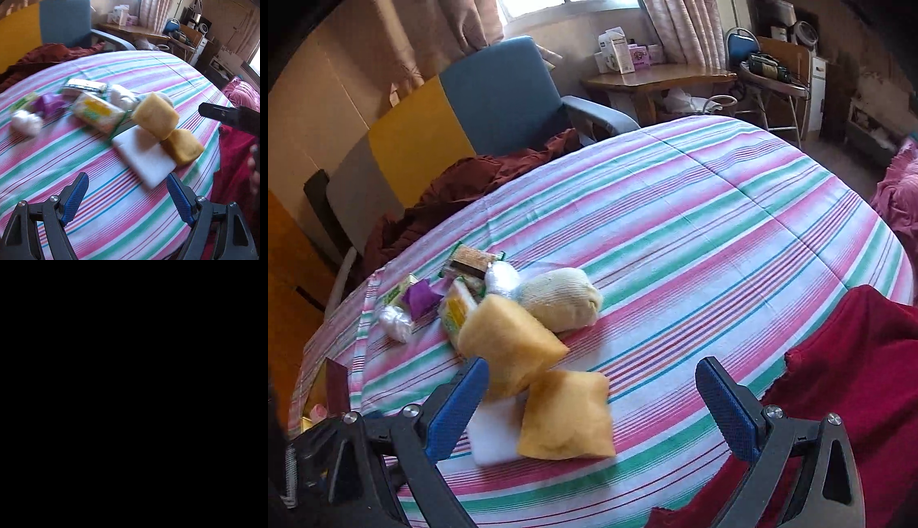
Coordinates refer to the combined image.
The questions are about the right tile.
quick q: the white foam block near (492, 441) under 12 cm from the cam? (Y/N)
N
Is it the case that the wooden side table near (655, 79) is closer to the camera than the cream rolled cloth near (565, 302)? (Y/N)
N
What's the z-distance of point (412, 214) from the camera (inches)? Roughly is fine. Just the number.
20
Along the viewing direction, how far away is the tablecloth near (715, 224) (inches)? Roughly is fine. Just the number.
10
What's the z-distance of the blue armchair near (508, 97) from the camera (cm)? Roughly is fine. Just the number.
68
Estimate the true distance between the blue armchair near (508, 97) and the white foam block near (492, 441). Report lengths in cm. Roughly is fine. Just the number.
98
